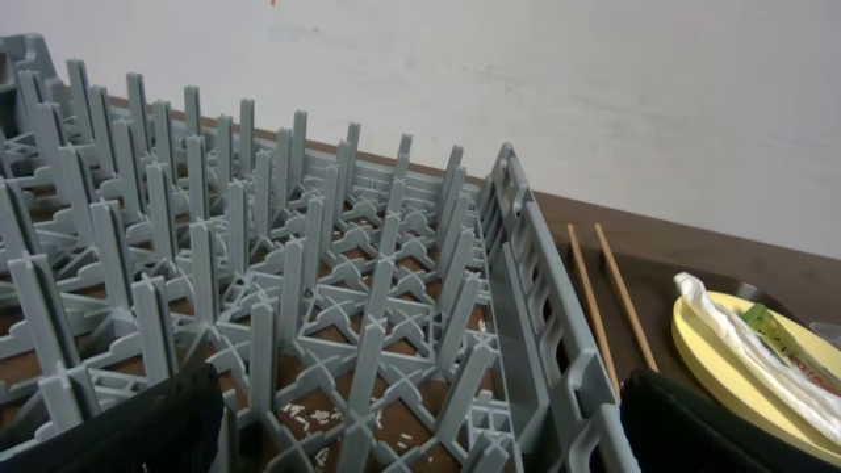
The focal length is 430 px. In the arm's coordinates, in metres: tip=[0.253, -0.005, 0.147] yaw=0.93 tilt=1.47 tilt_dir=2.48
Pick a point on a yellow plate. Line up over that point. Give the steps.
Yellow plate: pixel (714, 363)
Going straight down, the gripper lands: below the image
Gap right in the image: about 0.301 m
Gap up in the image: about 0.198 m
Image right, in the arm's axes = (cos(yaw), sin(yaw)) = (cos(0.93), sin(0.93)) = (0.598, 0.802)
Image up, in the arm's axes = (-sin(yaw), cos(yaw)) = (-0.802, 0.598)
Move = gap right * image right + gap up * image up = 0.301 * (0.598, 0.802) + 0.198 * (-0.802, 0.598) = (0.021, 0.360) m
Goal = tip + move = (0.253, -0.005) + (0.021, 0.360) = (0.274, 0.355) m
Length of the move = sqrt(0.021^2 + 0.360^2) = 0.361 m
Lined up to begin with (within 0.02 m)? 0.361 >= 0.02, so no
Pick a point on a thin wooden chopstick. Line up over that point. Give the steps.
Thin wooden chopstick: pixel (614, 273)
Going straight down, the gripper lands: below the image
Gap right in the image: about 0.236 m
Gap up in the image: about 0.294 m
Image right, in the arm's axes = (cos(yaw), sin(yaw)) = (cos(0.93), sin(0.93)) = (0.598, 0.802)
Image up, in the arm's axes = (-sin(yaw), cos(yaw)) = (-0.802, 0.598)
Move = gap right * image right + gap up * image up = 0.236 * (0.598, 0.802) + 0.294 * (-0.802, 0.598) = (-0.095, 0.365) m
Goal = tip + move = (0.253, -0.005) + (-0.095, 0.365) = (0.158, 0.360) m
Length of the move = sqrt((-0.095)^2 + 0.365^2) = 0.377 m
Lined up to begin with (within 0.02 m)? 0.377 >= 0.02, so no
